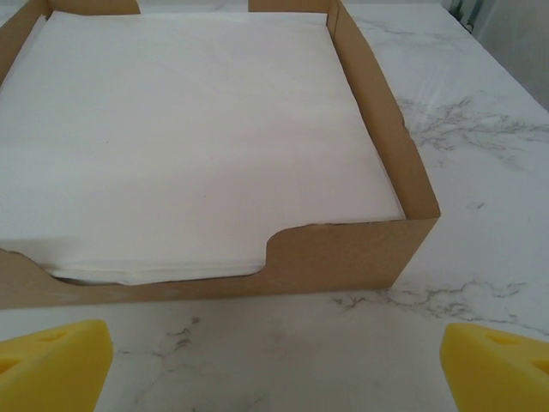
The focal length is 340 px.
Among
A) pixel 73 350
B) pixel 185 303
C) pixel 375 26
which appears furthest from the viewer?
pixel 375 26

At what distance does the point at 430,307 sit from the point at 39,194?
18.0cm

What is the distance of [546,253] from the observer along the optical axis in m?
0.180

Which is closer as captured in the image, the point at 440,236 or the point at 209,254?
the point at 209,254

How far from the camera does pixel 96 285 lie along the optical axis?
132mm

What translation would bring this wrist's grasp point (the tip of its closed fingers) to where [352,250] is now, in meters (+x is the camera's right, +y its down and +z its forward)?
(0.029, -0.020, 0.034)

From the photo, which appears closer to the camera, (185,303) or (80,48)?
(185,303)

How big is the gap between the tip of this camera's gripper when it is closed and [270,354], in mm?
58

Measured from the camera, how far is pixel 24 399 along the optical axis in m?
0.064

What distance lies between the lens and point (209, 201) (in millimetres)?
142

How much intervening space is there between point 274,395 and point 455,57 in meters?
0.321

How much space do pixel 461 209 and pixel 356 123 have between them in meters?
0.082

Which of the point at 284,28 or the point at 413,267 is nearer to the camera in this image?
the point at 413,267

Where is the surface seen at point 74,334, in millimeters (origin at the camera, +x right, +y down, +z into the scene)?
(-48, 30, 80)

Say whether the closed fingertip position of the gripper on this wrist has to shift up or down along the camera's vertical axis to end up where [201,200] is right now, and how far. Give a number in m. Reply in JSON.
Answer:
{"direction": "up", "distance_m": 0.039}

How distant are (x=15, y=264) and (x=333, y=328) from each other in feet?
0.415

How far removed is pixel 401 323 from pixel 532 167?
15.2 cm

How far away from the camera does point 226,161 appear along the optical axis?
0.155 meters

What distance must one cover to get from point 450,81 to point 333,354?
250 millimetres

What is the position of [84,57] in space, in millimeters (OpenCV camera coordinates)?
(-113, -90, 199)

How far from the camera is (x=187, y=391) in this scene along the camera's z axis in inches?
5.29

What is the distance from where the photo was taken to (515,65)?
0.357 metres

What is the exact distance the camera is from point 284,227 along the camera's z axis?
0.452 feet

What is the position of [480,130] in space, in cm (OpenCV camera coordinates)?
(14.9, -5.6, 24.3)

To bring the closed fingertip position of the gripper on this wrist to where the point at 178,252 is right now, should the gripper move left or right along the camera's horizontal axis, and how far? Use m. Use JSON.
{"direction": "left", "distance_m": 0.037}

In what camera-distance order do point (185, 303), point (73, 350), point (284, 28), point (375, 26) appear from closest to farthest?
point (73, 350), point (185, 303), point (284, 28), point (375, 26)

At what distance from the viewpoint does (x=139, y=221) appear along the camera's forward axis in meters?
0.133
